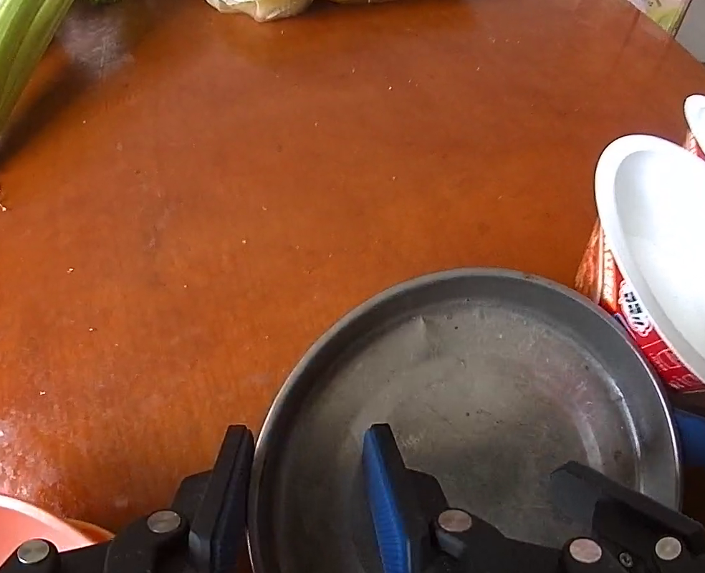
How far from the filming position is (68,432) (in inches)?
5.07

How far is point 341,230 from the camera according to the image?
17.5 centimetres

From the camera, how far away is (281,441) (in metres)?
0.11

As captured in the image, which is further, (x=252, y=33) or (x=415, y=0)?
(x=415, y=0)

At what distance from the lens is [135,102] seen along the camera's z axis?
0.22 metres

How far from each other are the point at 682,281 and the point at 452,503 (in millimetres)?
147

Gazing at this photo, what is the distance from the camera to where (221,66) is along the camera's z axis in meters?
0.23

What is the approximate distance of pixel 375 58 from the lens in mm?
239

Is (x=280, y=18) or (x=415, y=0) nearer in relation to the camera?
(x=280, y=18)

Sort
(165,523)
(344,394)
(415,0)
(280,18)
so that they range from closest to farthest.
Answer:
(165,523) < (344,394) < (280,18) < (415,0)

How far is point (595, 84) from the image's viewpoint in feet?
0.82

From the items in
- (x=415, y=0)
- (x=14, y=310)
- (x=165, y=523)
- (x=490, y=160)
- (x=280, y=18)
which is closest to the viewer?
(x=165, y=523)

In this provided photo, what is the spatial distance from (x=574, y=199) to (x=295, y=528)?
186 millimetres

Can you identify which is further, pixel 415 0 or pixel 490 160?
pixel 415 0

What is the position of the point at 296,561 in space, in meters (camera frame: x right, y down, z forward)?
(-0.014, 0.077, 0.106)

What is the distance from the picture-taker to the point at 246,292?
159mm

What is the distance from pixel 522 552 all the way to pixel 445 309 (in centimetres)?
8.2

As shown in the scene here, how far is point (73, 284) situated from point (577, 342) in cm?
19.5

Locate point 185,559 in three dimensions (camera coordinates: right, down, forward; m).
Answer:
(-0.030, 0.050, 0.065)

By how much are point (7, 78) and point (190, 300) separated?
7.70 inches

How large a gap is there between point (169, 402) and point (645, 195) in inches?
7.84

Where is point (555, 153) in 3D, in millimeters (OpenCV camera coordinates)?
(107, -71, 208)

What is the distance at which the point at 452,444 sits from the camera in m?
0.13
